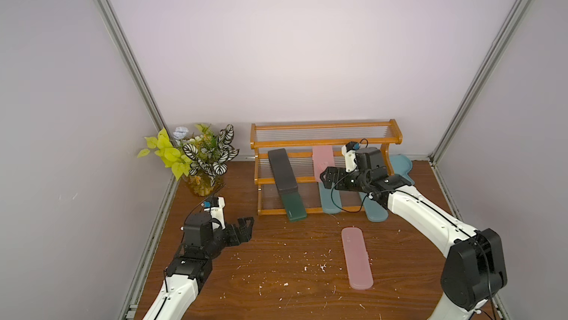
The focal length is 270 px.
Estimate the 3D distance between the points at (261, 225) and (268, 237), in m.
0.06
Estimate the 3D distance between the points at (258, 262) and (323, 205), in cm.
31.7
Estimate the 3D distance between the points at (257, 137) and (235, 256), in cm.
42.7
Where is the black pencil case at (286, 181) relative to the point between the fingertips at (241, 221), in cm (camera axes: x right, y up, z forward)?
13.8, 12.3, 10.5
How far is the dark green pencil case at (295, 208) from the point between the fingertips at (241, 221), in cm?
25.9
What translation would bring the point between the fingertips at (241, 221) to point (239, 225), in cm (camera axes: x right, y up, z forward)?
1.2, 0.2, -9.0
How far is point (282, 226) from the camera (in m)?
1.01
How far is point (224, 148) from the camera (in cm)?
97.1
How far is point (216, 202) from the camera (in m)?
0.74
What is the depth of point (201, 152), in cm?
90.6
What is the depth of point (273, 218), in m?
1.03
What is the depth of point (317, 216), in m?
1.03
